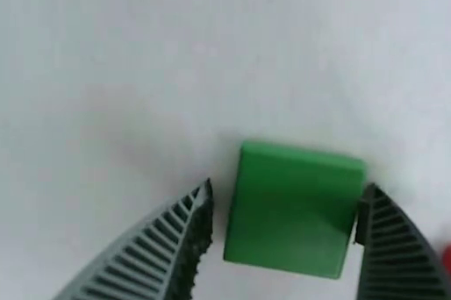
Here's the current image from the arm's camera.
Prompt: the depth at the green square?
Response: 12.3 centimeters

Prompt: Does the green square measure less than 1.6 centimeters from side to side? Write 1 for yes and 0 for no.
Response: 0

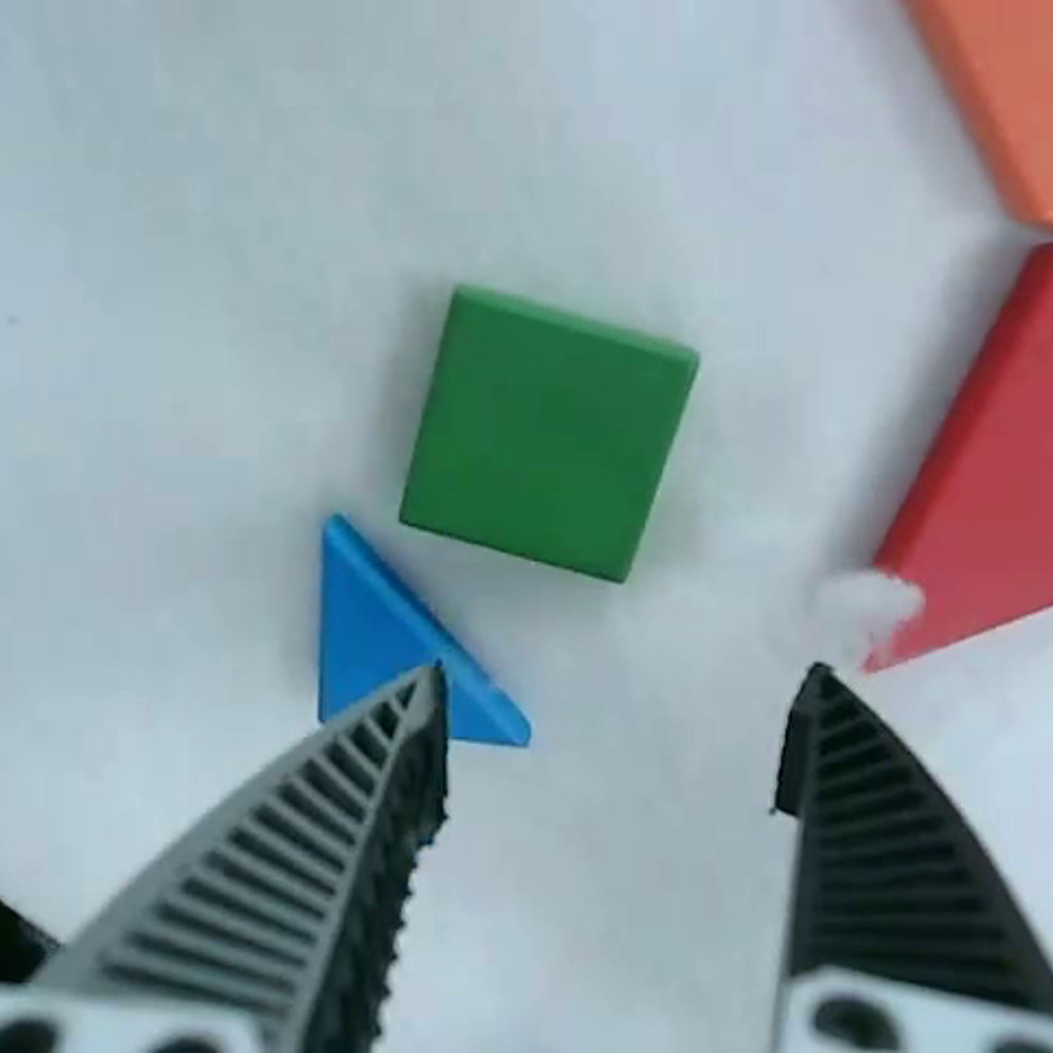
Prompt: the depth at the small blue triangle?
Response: 15.3 centimeters

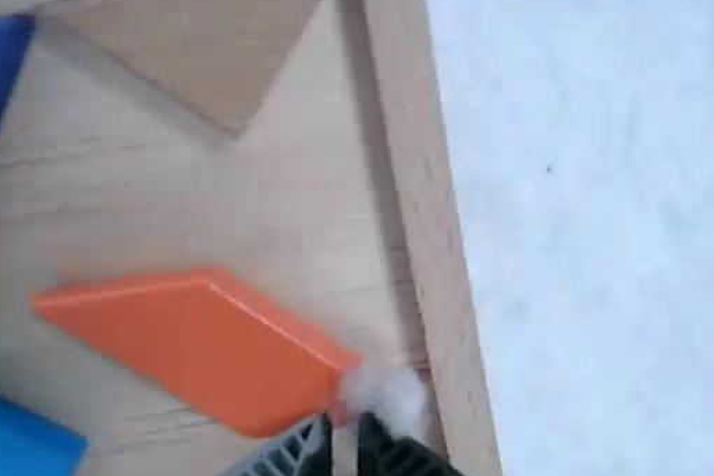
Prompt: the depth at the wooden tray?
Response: 11.9 centimeters

